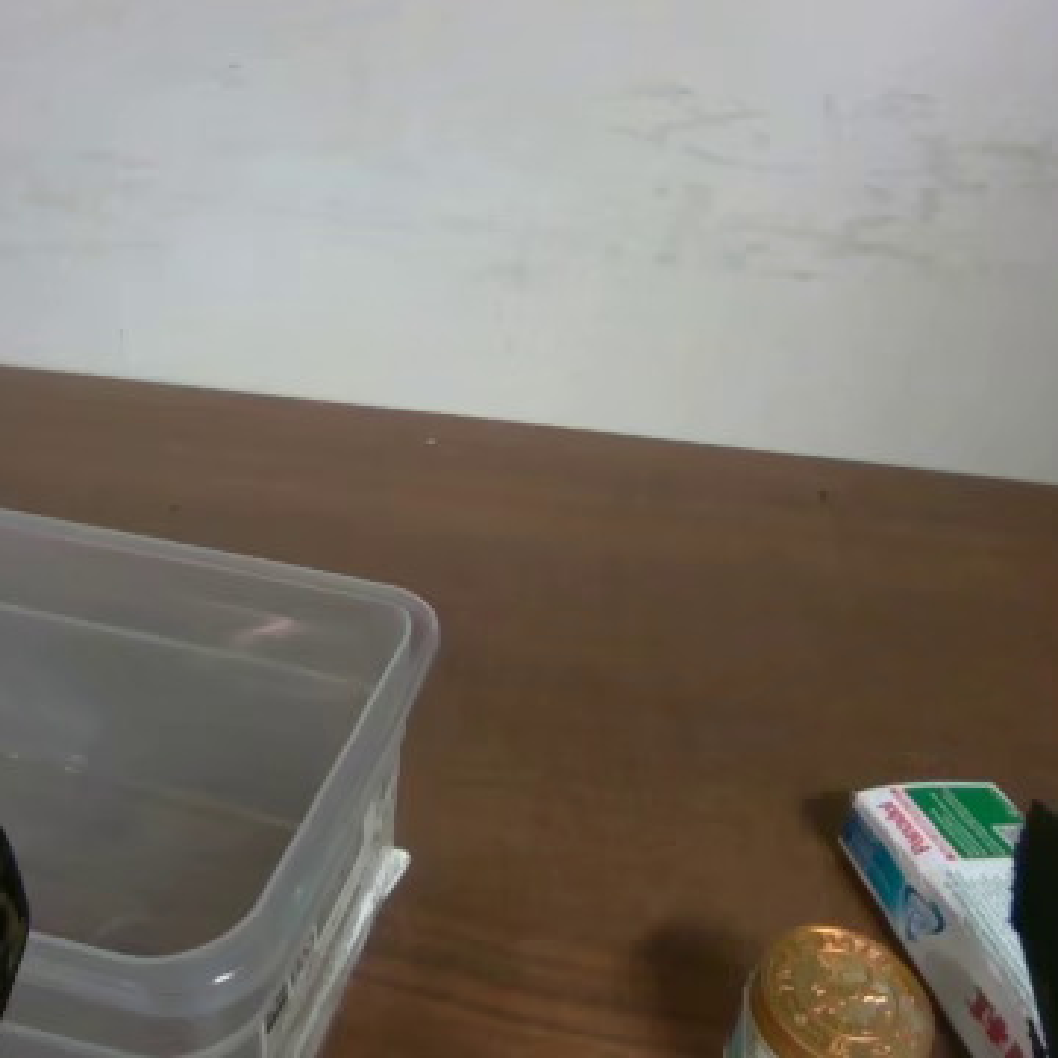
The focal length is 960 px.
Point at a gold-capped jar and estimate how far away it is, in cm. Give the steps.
Location: (836, 1003)
Edges: (747, 991), (924, 991)
Size in the image = 924 − 747 = 177 px
Physical size ≈ 4.2 cm
Distance = focal length × physical size ÷ size in the image = 960 × 4.2 ÷ 177 = 22.8 cm
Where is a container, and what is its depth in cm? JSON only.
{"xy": [119, 692], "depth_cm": 30.8}
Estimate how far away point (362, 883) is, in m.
0.248
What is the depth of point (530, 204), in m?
0.573
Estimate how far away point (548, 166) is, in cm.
56.1
